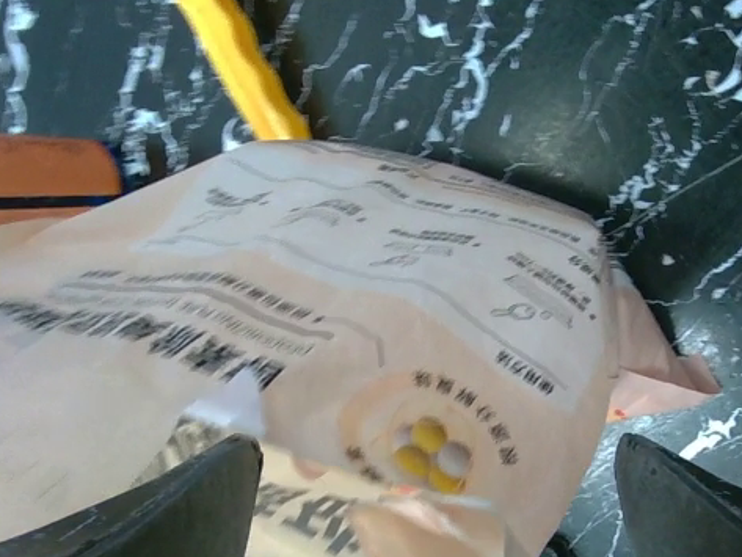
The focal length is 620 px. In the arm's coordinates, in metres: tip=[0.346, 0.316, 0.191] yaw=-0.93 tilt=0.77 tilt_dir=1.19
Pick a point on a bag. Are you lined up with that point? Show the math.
Bag: pixel (394, 317)
Going straight down, the gripper lands at: (439, 452)
Error right in the image: about -0.024 m
Error up in the image: about 0.028 m
Image right, in the arm's axes = (cos(yaw), sin(yaw)) = (cos(-0.93), sin(-0.93)) = (0.598, -0.802)
Image up, in the arm's axes = (-sin(yaw), cos(yaw)) = (0.802, 0.598)
Move = error right * image right + error up * image up = -0.024 * (0.598, -0.802) + 0.028 * (0.802, 0.598) = (0.008, 0.036) m
Target = tip + move = (0.346, 0.316) + (0.008, 0.036) = (0.354, 0.352) m
Length of the move = sqrt(0.008^2 + 0.036^2) = 0.037 m
Lined up (within 0.02 m)? 0.037 >= 0.02, so no
